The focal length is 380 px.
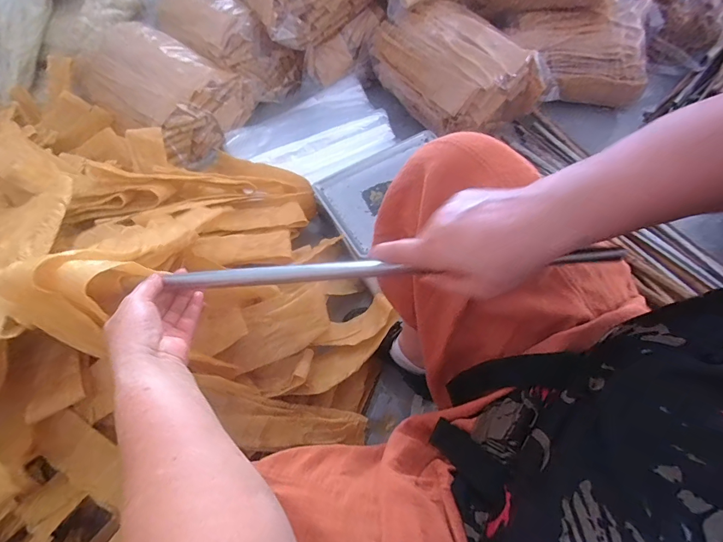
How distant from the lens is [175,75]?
1.010 m

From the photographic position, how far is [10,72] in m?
1.098

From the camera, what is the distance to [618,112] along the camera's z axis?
1.071 meters

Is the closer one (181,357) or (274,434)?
(181,357)

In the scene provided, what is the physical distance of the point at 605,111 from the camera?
107.8 centimetres

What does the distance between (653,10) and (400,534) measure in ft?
4.698

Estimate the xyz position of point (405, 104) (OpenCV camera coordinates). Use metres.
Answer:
(0.124, -0.472, 1.074)

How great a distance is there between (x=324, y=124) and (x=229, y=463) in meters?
1.099

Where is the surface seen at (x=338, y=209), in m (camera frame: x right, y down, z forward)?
(-0.051, -0.139, 0.861)

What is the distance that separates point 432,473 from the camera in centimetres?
41.3

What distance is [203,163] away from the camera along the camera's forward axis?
1.091 m

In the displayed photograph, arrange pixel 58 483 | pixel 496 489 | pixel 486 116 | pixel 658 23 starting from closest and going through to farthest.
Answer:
pixel 496 489 → pixel 58 483 → pixel 486 116 → pixel 658 23

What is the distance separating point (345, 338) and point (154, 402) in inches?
18.48

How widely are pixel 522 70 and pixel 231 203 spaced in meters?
0.768

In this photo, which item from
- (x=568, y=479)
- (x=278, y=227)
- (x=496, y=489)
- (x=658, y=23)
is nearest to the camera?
(x=568, y=479)

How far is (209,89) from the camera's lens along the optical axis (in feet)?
3.311

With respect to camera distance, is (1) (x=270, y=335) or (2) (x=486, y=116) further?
(2) (x=486, y=116)

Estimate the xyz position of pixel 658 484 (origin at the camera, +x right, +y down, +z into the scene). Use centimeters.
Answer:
(15.8, 11.3, 20.2)

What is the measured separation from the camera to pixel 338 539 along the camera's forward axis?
0.299 m

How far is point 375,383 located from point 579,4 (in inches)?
42.27

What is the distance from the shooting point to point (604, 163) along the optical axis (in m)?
0.264

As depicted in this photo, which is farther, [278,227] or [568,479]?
[278,227]

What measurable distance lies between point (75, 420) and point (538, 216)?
719 millimetres
